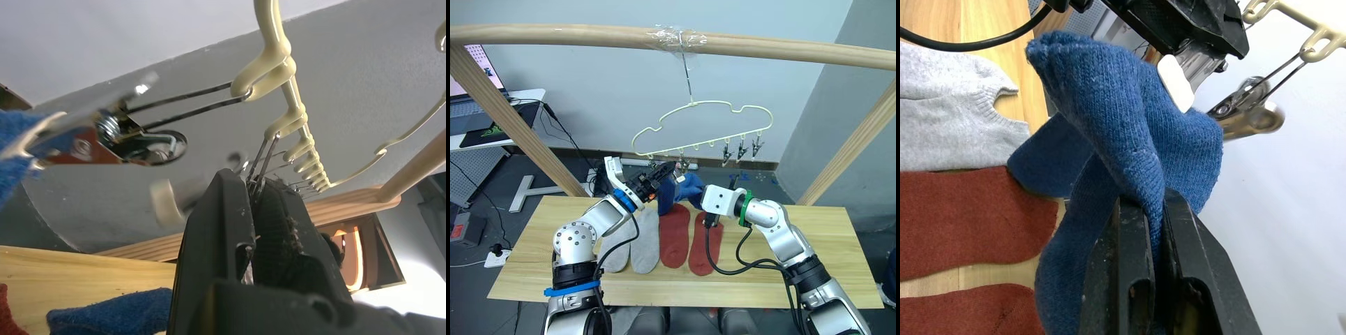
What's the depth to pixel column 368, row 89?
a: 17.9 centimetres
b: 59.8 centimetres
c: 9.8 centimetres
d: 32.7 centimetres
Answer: b
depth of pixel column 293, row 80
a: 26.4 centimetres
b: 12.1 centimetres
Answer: b
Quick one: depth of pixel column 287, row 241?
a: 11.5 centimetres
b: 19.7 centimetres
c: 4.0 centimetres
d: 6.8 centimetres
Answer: d
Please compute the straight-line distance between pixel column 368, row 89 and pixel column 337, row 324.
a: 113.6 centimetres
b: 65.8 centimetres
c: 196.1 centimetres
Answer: b
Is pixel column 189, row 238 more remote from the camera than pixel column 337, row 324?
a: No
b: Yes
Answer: b
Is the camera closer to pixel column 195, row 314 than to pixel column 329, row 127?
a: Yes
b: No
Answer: a
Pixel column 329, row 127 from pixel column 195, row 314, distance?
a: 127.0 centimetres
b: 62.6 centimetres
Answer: b
